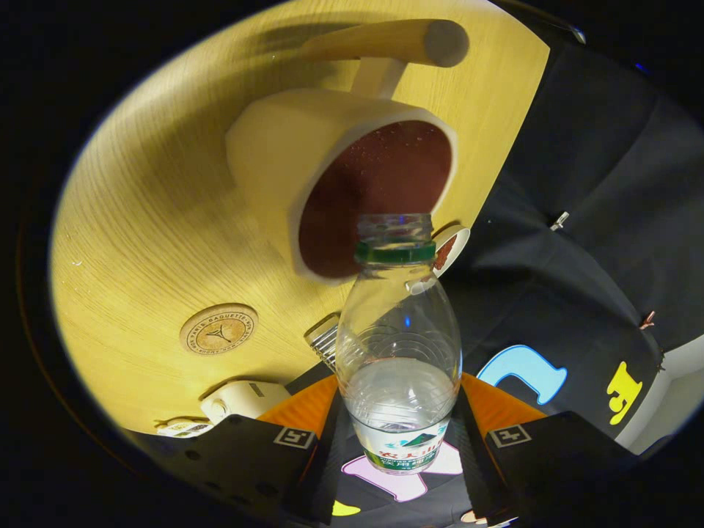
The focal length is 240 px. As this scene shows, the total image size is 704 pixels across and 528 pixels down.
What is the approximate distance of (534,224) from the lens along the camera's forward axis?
2.401 feet

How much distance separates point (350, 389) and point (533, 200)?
101.9 cm

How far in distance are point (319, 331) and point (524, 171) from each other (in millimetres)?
961

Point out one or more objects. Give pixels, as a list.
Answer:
- cream ceramic mug [337,176]
- round cork coaster [218,329]

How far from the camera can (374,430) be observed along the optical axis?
0.090m

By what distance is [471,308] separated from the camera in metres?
0.634

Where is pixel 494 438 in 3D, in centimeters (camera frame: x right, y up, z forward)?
(4.4, -6.9, 4.9)

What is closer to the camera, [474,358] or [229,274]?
[229,274]

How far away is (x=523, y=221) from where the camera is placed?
755 mm

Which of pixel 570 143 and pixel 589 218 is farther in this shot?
pixel 589 218

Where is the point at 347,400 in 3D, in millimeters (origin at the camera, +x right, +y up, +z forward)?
(-6, -73, 97)

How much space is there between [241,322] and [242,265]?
0.329 feet

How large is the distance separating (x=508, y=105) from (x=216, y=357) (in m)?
0.650

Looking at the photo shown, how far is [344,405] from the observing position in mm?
101

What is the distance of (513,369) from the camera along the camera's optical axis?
1.665ft

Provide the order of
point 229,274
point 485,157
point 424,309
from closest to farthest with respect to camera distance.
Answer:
point 424,309, point 229,274, point 485,157

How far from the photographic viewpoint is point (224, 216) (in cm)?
17.1

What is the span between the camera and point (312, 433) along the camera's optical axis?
2.63 inches
